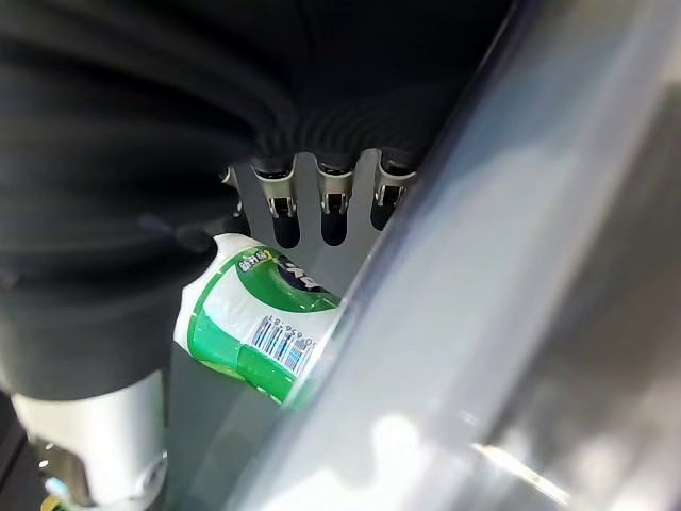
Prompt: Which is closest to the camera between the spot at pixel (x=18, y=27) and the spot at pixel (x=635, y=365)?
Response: the spot at pixel (x=18, y=27)

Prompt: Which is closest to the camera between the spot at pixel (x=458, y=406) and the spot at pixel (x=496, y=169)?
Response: the spot at pixel (x=496, y=169)

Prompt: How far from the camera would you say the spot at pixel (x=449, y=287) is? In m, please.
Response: 0.076 m

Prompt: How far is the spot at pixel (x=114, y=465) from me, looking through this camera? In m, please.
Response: 0.073 m

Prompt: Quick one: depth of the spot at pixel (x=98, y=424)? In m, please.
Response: 0.068 m

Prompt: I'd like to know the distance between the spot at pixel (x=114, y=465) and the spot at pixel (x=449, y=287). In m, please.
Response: 0.084 m

